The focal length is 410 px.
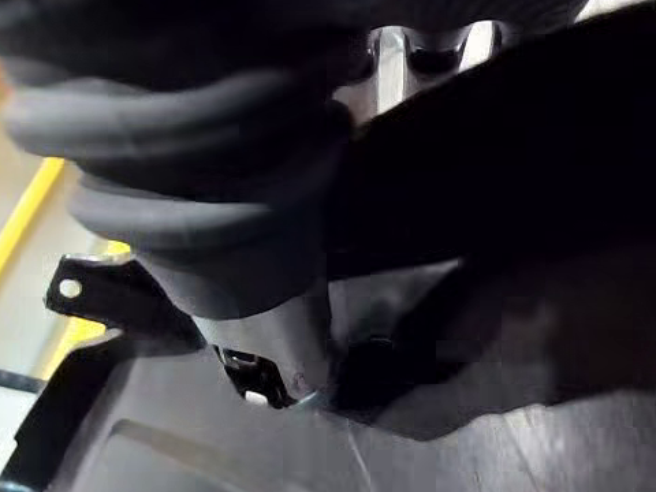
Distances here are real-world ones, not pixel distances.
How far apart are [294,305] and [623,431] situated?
0.195ft

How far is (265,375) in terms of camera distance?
97mm

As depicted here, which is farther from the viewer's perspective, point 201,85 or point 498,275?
point 498,275

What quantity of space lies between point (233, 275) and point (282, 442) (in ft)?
0.21

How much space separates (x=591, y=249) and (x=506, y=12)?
2.06 inches

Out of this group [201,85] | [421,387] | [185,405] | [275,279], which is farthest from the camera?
[185,405]

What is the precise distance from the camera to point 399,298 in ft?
0.36

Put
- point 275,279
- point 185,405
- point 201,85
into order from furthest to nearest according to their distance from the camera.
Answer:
point 185,405
point 275,279
point 201,85

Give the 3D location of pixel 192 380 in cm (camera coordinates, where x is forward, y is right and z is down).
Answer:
(15.8, -5.0, 5.0)

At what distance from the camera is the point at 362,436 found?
0.10 metres

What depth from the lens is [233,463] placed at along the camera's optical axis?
4.66 inches

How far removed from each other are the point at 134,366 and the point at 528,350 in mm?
170

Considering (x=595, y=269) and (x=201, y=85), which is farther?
(x=595, y=269)

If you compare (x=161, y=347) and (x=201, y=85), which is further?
(x=161, y=347)

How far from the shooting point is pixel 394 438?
3.56 inches

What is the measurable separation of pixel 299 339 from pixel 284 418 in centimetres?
3.9

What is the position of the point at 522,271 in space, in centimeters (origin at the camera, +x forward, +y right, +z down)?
(9.2, 4.5, 0.6)

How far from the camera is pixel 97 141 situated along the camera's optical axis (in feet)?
0.16

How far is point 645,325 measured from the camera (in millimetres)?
72

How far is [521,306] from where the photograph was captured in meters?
0.09

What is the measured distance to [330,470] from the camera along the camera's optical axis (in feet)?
0.31

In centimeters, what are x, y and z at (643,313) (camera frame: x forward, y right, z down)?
(7.3, 5.9, 1.3)

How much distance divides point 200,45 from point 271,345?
0.06m
